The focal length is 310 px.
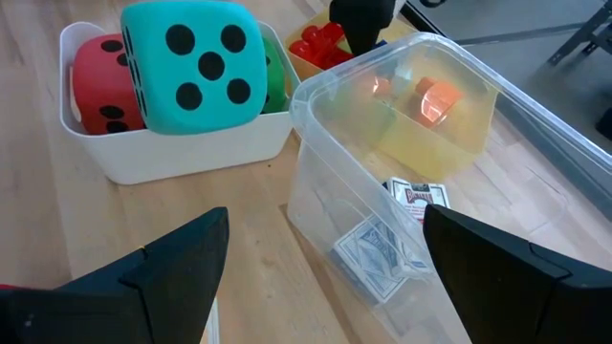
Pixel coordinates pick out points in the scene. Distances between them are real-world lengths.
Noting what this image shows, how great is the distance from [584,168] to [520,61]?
2.566m

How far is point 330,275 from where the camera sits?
0.286 m

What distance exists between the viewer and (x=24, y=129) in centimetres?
29.4

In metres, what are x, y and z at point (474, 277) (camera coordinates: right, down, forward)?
(0.045, 0.028, 0.082)

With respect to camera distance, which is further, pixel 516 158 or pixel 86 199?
pixel 516 158

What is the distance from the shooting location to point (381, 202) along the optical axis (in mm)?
166

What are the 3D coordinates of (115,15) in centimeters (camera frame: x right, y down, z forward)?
(-25.1, -20.5, 41.0)

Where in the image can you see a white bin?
(182, 151)

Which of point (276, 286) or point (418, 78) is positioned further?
point (418, 78)

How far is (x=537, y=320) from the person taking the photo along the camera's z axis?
0.063m

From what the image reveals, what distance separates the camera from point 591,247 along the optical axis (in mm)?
383

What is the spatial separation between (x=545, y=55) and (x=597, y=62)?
55.5 cm

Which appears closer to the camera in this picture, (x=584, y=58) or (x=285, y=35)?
(x=285, y=35)

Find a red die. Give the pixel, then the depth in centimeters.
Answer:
(97, 86), 24.0 centimeters

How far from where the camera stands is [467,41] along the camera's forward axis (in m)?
2.429

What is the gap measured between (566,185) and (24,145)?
64.6cm

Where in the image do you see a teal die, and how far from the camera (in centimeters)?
(194, 58), 18.6 centimeters

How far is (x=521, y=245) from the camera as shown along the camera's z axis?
7.4 centimetres

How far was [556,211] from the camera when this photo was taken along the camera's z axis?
15.82 inches
